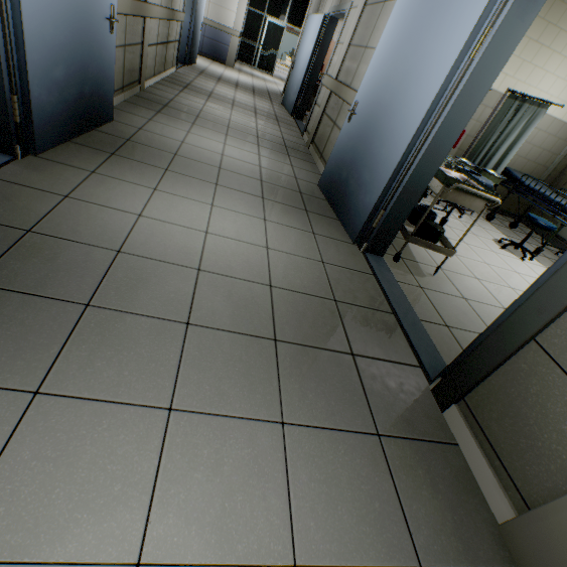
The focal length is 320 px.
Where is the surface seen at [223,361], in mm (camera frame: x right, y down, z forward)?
(-308, 393, 1611)

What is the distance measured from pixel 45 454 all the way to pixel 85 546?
1.06 feet

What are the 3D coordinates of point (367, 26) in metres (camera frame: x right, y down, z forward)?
(1.14, -3.53, 4.51)

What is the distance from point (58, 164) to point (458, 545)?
344cm

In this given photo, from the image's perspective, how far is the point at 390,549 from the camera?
4.01ft

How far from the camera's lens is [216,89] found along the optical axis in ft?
24.9

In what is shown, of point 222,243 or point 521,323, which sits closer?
point 521,323

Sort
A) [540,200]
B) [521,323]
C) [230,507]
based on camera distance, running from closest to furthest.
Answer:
1. [230,507]
2. [521,323]
3. [540,200]

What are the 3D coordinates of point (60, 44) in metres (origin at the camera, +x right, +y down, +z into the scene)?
(-1.69, -1.81, 2.38)

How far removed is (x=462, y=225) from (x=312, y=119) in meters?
3.33

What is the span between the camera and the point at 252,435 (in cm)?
137

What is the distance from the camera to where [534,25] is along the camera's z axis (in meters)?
5.17

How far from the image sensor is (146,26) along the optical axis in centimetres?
469

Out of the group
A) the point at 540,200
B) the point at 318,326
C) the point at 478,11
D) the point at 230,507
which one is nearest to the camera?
the point at 230,507

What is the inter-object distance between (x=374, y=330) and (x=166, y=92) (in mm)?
5766

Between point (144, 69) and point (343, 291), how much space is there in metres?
5.09

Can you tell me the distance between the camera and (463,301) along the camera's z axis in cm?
313

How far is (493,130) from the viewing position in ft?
18.4

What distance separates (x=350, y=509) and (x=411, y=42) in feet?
11.5

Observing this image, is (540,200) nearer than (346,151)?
No

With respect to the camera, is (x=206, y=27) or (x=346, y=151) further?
(x=206, y=27)

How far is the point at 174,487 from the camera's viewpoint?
1.12m

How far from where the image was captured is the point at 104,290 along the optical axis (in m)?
1.69
